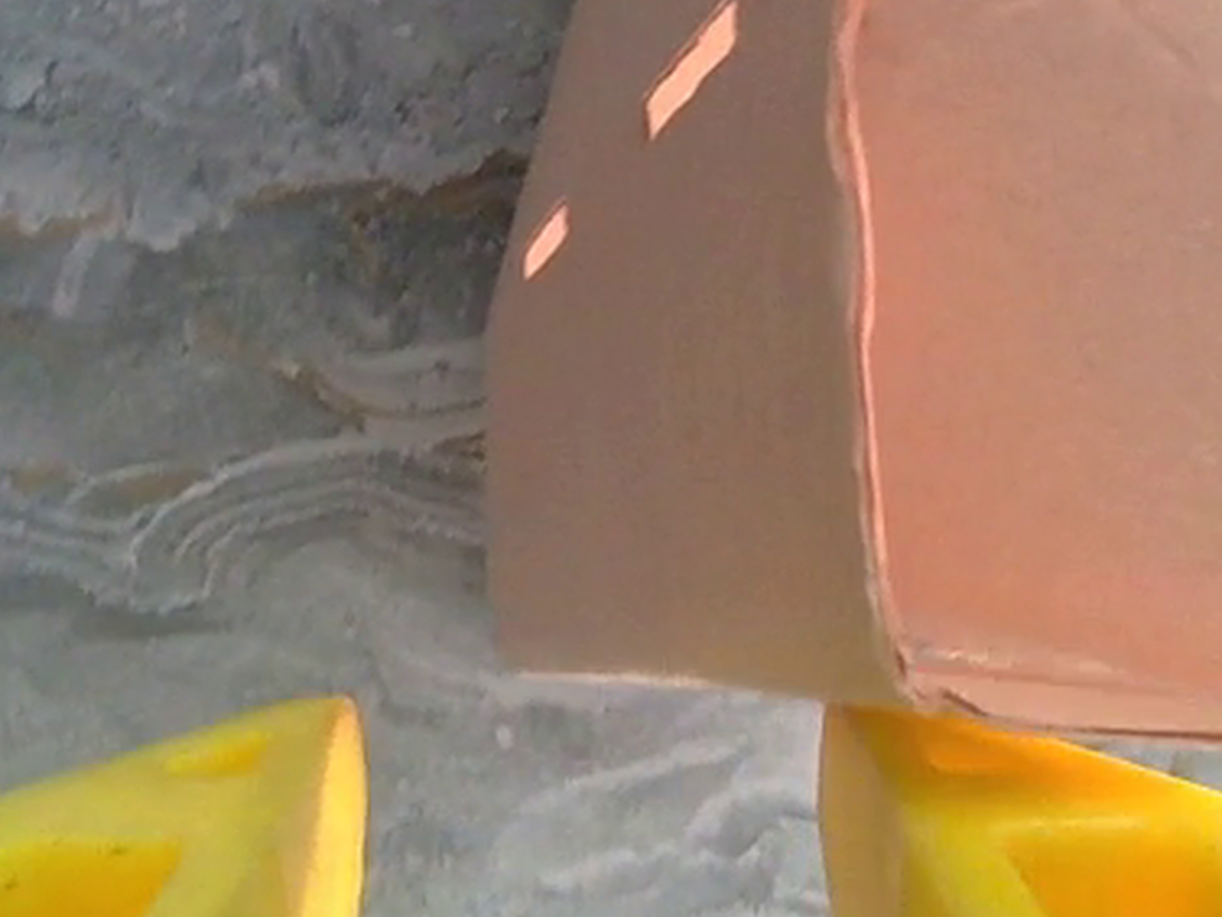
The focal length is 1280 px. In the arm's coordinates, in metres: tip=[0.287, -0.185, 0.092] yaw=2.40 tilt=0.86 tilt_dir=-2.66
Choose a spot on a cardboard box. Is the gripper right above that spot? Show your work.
Cardboard box: pixel (1074, 125)
Where the gripper would land: (362, 755)
Offset right in the picture: about 0.014 m
Offset up in the picture: about 0.034 m
Picture right, in the arm's axes = (cos(yaw), sin(yaw)) = (cos(2.40), sin(2.40)) = (-0.737, 0.675)
Picture up, in the arm's axes = (-sin(yaw), cos(yaw)) = (-0.675, -0.737)
Move = offset right * picture right + offset up * picture up = 0.014 * (-0.737, 0.675) + 0.034 * (-0.675, -0.737) = (-0.033, -0.016) m
New position = tip + move = (0.287, -0.185) + (-0.033, -0.016) = (0.254, -0.201) m
Length of the move = sqrt((-0.033)^2 + (-0.016)^2) = 0.037 m
Lined up (within 0.02 m)? 0.037 >= 0.02, so no
